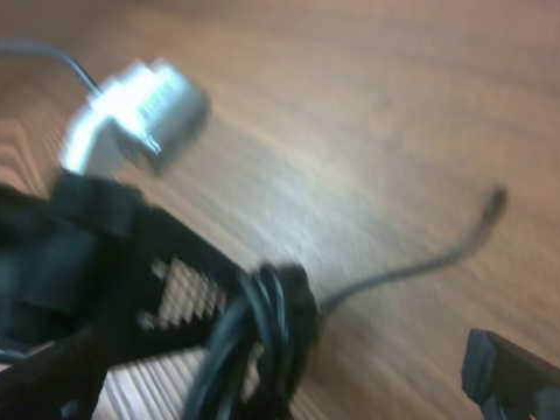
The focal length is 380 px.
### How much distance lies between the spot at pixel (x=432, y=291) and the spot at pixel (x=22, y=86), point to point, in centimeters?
about 72.9 centimeters

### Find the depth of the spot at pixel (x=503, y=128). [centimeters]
about 27.9 centimeters

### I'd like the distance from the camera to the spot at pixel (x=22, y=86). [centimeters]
about 65.5 centimeters

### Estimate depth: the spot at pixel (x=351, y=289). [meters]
about 0.260 meters

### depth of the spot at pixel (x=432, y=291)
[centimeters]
about 24.0 centimeters

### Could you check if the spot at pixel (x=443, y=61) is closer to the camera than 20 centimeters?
no

